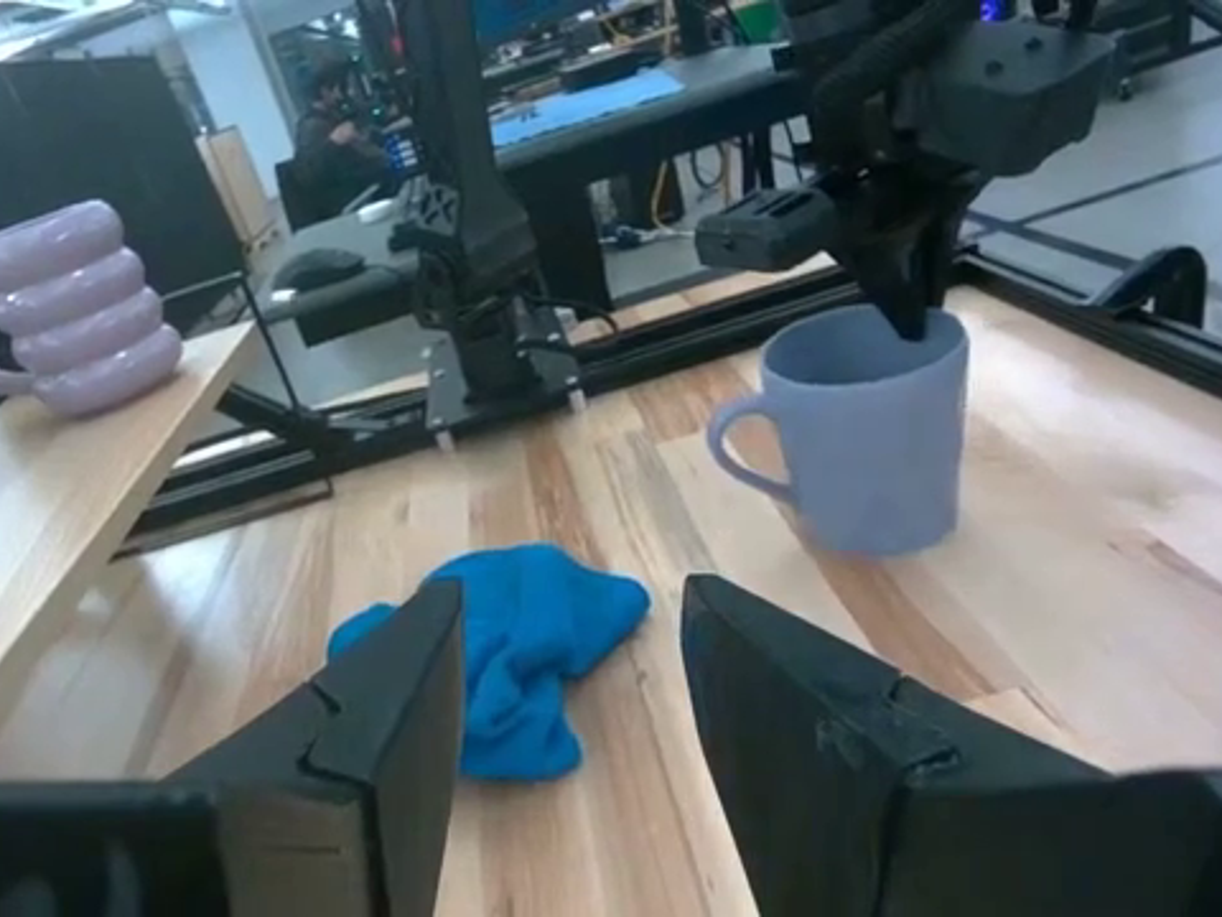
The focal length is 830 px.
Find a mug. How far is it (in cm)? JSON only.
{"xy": [854, 426], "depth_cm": 34.7}
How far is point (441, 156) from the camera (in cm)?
56.0
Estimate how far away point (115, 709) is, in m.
0.479
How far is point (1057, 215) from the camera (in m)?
2.900
